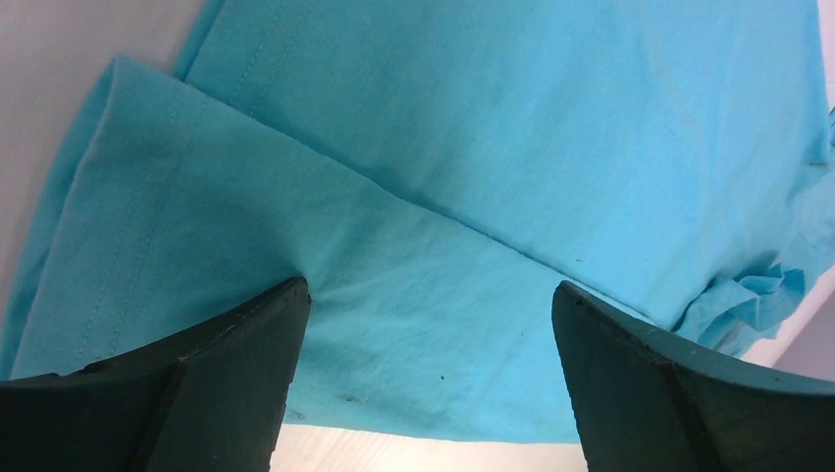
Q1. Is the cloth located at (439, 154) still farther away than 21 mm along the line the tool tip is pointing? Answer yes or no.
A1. yes

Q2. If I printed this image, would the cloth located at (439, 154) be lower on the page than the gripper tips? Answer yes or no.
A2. no

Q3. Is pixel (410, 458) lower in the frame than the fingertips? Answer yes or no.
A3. yes

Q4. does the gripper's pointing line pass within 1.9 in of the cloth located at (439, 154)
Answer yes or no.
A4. yes

